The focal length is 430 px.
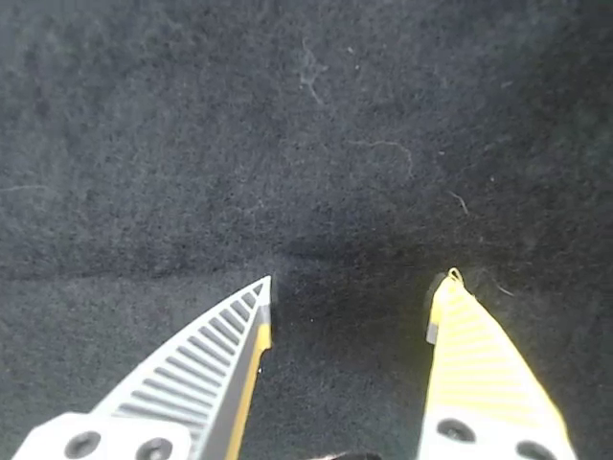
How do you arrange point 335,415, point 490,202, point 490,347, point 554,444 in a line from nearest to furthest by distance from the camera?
point 554,444 < point 490,347 < point 490,202 < point 335,415

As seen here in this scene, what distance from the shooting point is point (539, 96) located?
0.109m

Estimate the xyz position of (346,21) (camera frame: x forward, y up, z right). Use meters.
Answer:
(0.106, 0.049, 0.012)

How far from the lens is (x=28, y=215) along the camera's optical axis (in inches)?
5.12

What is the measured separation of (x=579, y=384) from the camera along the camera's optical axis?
5.27 inches

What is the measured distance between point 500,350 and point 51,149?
12.6 centimetres

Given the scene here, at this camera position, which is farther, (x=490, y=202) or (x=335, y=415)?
(x=335, y=415)

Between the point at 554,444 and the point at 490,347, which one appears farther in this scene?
the point at 490,347

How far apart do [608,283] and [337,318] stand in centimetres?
7.7

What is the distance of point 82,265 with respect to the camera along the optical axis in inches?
5.28

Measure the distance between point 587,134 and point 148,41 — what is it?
114 mm

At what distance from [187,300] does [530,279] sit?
0.332 ft

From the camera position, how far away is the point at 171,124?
118mm

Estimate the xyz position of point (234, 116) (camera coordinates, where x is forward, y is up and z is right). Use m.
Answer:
(0.116, 0.029, -0.017)

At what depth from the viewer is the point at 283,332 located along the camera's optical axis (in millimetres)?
135

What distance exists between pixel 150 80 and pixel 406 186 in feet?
0.241

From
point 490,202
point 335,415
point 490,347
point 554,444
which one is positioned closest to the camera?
point 554,444

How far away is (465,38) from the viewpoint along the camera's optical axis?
106 mm

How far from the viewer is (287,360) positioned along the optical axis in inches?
5.44

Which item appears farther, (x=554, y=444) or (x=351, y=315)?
(x=351, y=315)

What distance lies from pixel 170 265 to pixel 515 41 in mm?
110

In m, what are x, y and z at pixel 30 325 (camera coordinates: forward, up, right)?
(0.142, -0.033, -0.087)

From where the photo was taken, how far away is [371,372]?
13.7 centimetres
